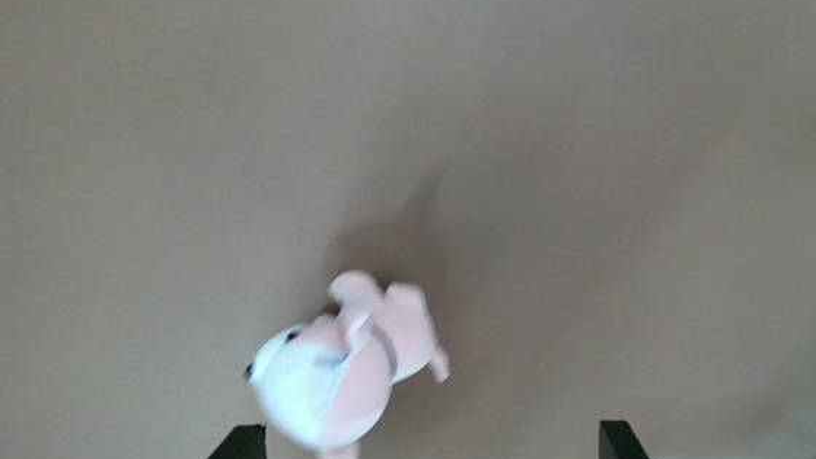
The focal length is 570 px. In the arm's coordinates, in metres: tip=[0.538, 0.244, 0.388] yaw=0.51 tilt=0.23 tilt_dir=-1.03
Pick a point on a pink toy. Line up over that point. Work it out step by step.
Pink toy: pixel (322, 376)
Going straight down, the gripper lands at: (449, 146)
Offset right in the image ≈ -0.097 m
Offset up in the image ≈ -0.139 m
Image right, in the arm's axes = (cos(yaw), sin(yaw)) = (cos(0.51), sin(0.51)) = (0.873, 0.488)
Image up, in the arm's axes = (-sin(yaw), cos(yaw)) = (-0.488, 0.873)
Move = offset right · image right + offset up · image up = -0.097 · (0.873, 0.488) + (-0.139) · (-0.488, 0.873) = (-0.017, -0.169) m
New position = tip + move = (0.538, 0.244) + (-0.017, -0.169) = (0.521, 0.075) m
Length of the move = √((-0.017)² + (-0.169)²) = 0.170 m
Already lined up (within 0.02 m)? 0.170 ≥ 0.02, so no
